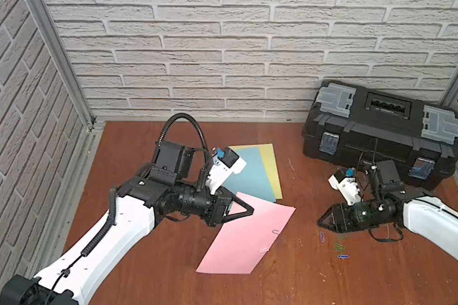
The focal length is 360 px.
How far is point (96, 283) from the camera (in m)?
0.481
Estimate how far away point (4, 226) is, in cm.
84.4
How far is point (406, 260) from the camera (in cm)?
92.2
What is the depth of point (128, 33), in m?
1.023
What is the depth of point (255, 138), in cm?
118.7
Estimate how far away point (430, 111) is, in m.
1.014
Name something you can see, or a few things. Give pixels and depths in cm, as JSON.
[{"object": "black plastic toolbox", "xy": [425, 137], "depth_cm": 95.2}]
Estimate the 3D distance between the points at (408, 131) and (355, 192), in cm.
26.7
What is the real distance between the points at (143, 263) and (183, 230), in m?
0.131
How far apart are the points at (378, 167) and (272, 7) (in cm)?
51.5
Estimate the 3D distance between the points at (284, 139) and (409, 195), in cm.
55.6
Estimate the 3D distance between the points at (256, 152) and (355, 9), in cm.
49.8
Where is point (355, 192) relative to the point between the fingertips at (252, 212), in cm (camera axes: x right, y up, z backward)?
24.1, 3.2, -9.4
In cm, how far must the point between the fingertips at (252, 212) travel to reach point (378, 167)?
27.6
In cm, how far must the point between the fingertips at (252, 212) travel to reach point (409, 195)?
30.2
